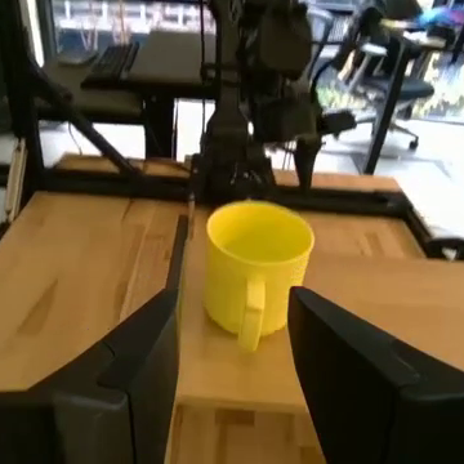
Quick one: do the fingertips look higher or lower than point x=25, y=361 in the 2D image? higher
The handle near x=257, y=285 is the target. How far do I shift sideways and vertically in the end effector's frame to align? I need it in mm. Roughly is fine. 29 right; 85 down
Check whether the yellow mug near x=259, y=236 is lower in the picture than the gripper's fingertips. no
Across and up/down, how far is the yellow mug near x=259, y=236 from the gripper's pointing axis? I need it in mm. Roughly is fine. 41 right; 78 down
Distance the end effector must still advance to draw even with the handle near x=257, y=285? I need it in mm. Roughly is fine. 173
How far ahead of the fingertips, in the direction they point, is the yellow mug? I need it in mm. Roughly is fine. 254
